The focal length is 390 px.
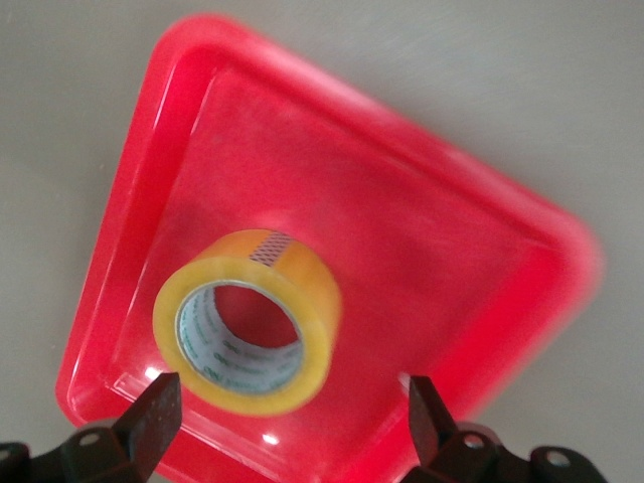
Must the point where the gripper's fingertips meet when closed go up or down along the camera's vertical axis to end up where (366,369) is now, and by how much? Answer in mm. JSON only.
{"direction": "down", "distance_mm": 33}

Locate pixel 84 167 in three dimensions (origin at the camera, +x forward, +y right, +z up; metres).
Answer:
(0.270, -0.168, 0.053)

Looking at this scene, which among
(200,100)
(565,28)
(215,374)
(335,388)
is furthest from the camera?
(335,388)

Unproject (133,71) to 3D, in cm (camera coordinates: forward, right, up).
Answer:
(24.2, -12.0, 10.7)

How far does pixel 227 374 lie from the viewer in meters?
0.262

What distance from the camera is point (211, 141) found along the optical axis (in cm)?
24.6

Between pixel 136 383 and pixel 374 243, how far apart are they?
24.3 centimetres

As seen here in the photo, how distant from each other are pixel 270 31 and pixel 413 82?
86 millimetres

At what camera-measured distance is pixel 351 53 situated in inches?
8.53

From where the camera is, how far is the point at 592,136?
210 millimetres

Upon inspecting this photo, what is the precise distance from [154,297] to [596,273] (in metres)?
0.303

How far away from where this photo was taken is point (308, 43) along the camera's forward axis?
8.60 inches

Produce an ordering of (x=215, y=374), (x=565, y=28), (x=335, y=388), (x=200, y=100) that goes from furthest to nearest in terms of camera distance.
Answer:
(x=335, y=388) > (x=215, y=374) > (x=200, y=100) > (x=565, y=28)

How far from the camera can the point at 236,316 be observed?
0.949 ft

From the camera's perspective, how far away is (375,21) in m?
0.209

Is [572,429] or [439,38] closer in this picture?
[439,38]

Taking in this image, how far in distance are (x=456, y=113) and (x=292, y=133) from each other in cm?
9.5

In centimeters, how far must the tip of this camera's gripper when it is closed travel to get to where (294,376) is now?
7.6

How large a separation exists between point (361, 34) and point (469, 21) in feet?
0.185

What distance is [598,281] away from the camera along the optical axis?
237mm

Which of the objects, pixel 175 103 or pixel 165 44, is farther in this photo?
pixel 175 103

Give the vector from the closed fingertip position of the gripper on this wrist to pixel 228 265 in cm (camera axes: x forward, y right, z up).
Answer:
(5.4, -4.3, 4.7)

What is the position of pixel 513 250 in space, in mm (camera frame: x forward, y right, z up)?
(233, 114, -4)

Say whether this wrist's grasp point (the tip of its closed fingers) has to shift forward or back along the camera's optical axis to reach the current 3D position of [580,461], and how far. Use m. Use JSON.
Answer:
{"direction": "back", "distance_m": 0.069}

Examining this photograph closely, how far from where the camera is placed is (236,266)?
217mm

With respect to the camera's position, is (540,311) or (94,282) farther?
(94,282)

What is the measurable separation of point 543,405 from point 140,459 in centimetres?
26.7
